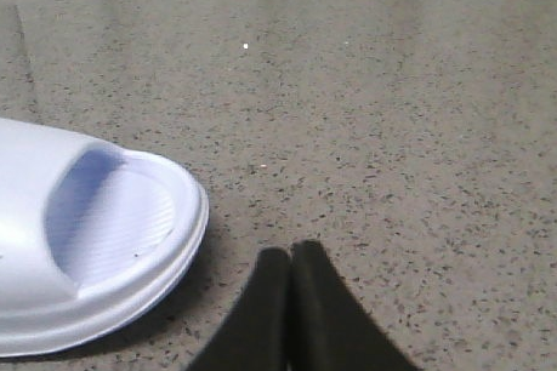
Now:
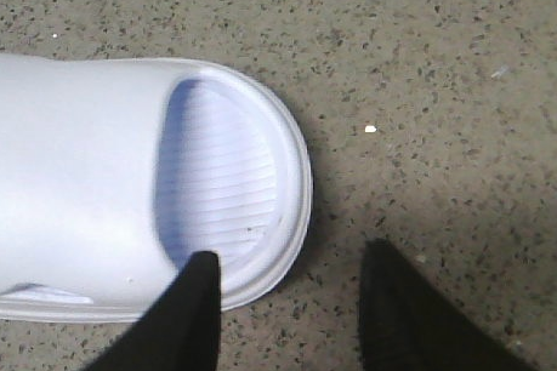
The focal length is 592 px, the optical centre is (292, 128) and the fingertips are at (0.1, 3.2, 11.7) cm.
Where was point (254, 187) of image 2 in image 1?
[150, 230]
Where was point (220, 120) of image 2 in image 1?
[134, 190]
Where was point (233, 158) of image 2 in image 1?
[138, 213]
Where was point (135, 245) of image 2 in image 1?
[17, 236]
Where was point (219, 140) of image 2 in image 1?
[129, 201]
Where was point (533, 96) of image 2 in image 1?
[415, 213]
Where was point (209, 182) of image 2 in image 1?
[109, 227]
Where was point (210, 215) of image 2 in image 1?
[103, 247]
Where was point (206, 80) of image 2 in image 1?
[128, 161]
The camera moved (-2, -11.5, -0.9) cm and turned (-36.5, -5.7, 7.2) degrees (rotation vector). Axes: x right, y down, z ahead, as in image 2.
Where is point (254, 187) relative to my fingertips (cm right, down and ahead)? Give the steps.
In image 1: (150, 230)
Lens distortion: small
Corrected for the turn = (150, 230) rotated by (36.5, 5.7, -7.2) degrees = (192, -152)
Shift in y = -152 − 187 = -339 px
Pixels from centre = -152 − 128 = -280 px
Depth = (focal length × move down − pixels from centre × move ahead) ÷ shift = (592 × (-11.5) − (-280) × (-0.9)) ÷ (-339) = (-6808 − 252) ÷ (-339) = -7060 ÷ (-339) = 20.8 cm
Right of the camera = (x − centre x) × depth ÷ focal length = (254 − 292) × 20.8 ÷ 592 = -1.3 cm
Down from the camera = (y − centre y) × depth ÷ focal length = (187 − 128) × 20.8 ÷ 592 = 2.1 cm
From the fingertips = (right, down, depth) − fingertips = (-1.3, 2.1, 20.8) − (0.1, 3.2, 11.7) = (-1.4, -1.1, 9.1) cm
Between the fingers? no
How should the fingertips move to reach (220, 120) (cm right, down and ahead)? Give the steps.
In image 1: (134, 190)
Lens distortion: small
Corrected for the turn = (134, 190) rotated by (36.5, 5.7, -7.2) degrees = (164, -197)
Shift in y = -197 − 120 = -317 px
Pixels from centre = -197 − 128 = -325 px
Depth = (focal length × move down − pixels from centre × move ahead) ÷ shift = (592 × (-11.5) − (-325) × (-0.9)) ÷ (-317) = (-6808 − 292.5) ÷ (-317) = -7100.5 ÷ (-317) = 22.4 cm
Right of the camera = (x − centre x) × depth ÷ focal length = (220 − 292) × 22.4 ÷ 592 = -2.7 cm
Down from the camera = (y − centre y) × depth ÷ focal length = (120 − 128) × 22.4 ÷ 592 = -0.3 cm
From the fingertips = (right, down, depth) − fingertips = (-2.7, -0.3, 22.4) − (0.1, 3.2, 11.7) = (-2.8, -3.5, 10.7) cm
Between the fingers? no
